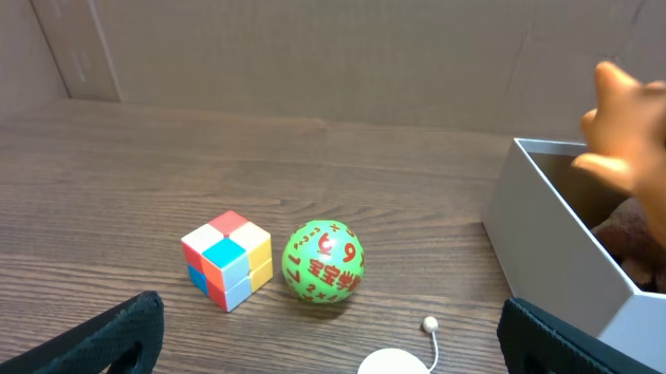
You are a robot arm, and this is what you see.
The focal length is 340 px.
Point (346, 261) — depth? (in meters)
0.247 m

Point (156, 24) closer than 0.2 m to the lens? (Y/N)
N

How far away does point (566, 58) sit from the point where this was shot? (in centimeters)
51.7 cm

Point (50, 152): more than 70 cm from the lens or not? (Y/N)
N

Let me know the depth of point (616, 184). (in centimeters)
24.3 cm

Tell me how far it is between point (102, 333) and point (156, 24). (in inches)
23.1 in

